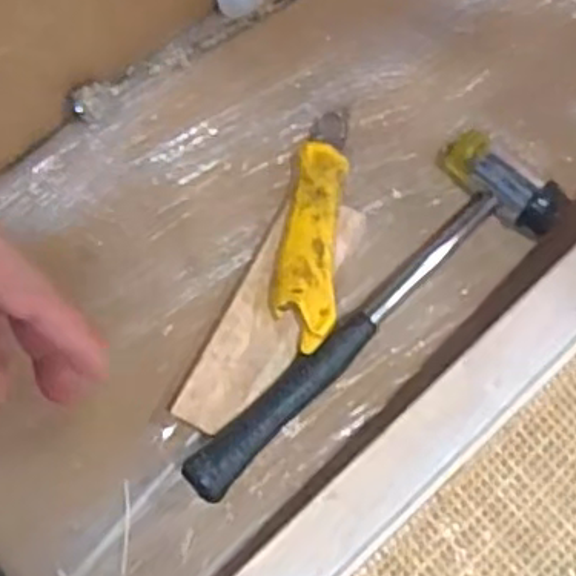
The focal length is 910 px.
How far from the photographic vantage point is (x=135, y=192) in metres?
0.620

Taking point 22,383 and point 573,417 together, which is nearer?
point 573,417

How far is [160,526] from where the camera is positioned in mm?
560

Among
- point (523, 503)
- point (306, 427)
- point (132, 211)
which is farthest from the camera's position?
point (132, 211)

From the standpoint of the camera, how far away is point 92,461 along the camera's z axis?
0.575m

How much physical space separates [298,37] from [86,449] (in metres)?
0.318

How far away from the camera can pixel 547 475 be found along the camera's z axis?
49.7cm

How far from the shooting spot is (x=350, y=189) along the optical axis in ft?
2.005

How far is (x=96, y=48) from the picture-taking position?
61.8 cm

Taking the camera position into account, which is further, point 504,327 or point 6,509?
point 6,509

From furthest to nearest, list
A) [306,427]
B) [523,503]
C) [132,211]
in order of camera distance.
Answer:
1. [132,211]
2. [306,427]
3. [523,503]

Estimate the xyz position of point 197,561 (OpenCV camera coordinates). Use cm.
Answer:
(-5.1, 15.5, 54.9)

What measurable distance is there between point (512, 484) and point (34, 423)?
291 millimetres

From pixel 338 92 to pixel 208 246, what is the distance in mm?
144

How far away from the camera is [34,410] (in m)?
0.588

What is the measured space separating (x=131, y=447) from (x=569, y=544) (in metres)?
0.258

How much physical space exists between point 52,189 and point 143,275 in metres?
0.086

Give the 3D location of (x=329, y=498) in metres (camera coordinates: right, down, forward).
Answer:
(0.023, 0.114, 0.517)

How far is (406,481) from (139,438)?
0.167 metres

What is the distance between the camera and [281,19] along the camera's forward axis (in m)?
0.663

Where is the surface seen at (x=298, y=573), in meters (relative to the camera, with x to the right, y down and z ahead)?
(0.006, 0.152, 0.512)

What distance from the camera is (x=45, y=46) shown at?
590mm

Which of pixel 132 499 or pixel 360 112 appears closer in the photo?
pixel 132 499
